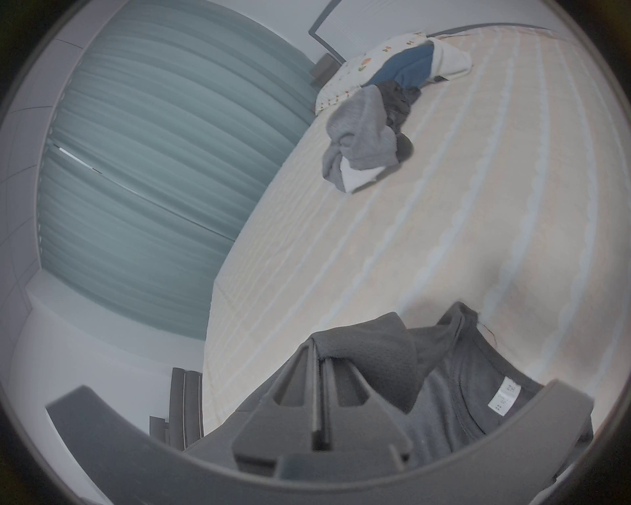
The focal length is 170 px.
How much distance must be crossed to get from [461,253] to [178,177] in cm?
173.0

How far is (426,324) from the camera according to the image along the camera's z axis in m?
0.155

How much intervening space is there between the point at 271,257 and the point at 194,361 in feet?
7.386

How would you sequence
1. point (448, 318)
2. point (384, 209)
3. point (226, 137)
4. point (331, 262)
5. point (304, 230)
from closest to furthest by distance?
point (448, 318)
point (384, 209)
point (331, 262)
point (304, 230)
point (226, 137)

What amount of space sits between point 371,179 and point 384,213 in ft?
0.251

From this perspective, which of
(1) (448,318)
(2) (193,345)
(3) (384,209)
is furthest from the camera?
(2) (193,345)

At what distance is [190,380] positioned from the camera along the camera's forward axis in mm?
1401

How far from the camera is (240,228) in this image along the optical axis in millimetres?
1494

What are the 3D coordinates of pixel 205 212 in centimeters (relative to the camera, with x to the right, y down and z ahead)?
(-97.4, -36.1, 132.7)

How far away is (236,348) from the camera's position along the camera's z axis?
0.497m

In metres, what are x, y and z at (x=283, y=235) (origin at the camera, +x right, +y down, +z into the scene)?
(-0.100, -0.057, 0.537)

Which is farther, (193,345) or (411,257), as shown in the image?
(193,345)

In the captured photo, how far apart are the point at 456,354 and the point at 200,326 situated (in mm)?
2714

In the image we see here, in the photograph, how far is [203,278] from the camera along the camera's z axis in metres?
1.651

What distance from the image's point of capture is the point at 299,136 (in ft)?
4.261

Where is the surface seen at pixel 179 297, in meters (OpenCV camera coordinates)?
(-1.601, 0.519, 1.654)

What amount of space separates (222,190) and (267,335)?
1.343 metres

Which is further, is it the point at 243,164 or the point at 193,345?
the point at 193,345

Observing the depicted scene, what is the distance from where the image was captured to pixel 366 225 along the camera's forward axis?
28.0cm

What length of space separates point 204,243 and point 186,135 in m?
0.963

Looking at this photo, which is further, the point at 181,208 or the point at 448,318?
the point at 181,208

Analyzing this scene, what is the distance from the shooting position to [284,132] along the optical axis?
1.242 metres

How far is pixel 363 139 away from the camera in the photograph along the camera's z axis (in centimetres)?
24.6
